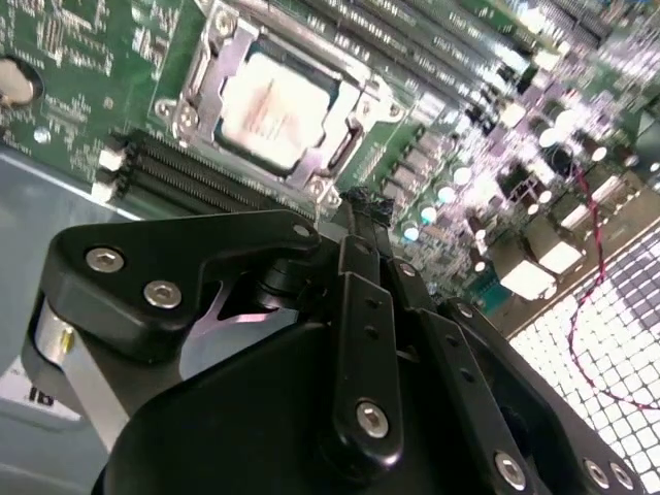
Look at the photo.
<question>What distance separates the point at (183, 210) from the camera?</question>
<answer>22.9 cm</answer>
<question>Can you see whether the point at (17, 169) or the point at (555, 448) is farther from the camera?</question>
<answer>the point at (17, 169)</answer>
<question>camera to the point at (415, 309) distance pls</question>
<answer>10.4 cm</answer>
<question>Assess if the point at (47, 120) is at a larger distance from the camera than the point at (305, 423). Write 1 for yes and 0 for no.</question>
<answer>1</answer>
